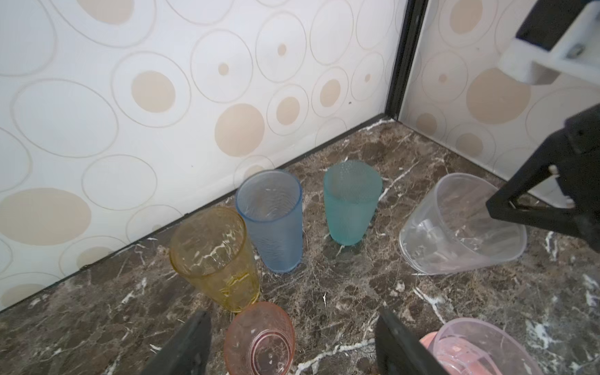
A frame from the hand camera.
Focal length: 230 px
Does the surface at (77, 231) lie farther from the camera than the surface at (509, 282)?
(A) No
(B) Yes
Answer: B
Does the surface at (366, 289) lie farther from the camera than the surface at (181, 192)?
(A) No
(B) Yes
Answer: A
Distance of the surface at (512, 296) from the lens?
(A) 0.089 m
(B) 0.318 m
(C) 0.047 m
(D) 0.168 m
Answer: B
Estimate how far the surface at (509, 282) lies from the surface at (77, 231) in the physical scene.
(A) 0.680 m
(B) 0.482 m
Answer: A
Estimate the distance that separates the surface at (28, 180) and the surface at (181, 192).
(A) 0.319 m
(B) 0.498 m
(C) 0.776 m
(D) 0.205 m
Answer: D
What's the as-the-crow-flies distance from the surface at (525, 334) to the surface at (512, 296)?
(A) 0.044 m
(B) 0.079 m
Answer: A
